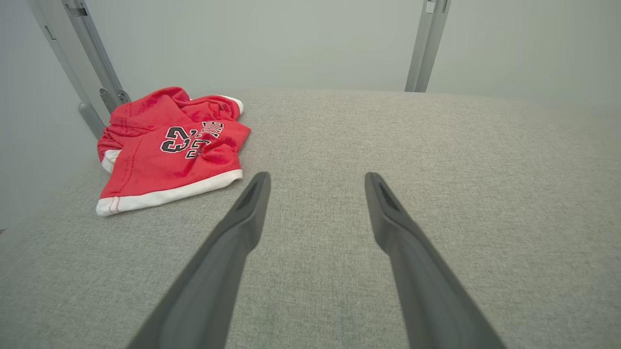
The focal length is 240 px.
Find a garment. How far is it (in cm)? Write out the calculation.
Location: (173, 138)
Opposite edges: (101, 163), (242, 124)
Size in pixels = sqrt((242 - 101)^2 + (163 - 124)^2) = 146 px
Actual size ≈ 15.5 cm
Depth = focal length * actual size / size in pixels = 240 * 15.5 / 146 = 25.5 cm
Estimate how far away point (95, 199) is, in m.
0.23
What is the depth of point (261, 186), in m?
0.09
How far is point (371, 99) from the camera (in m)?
0.40
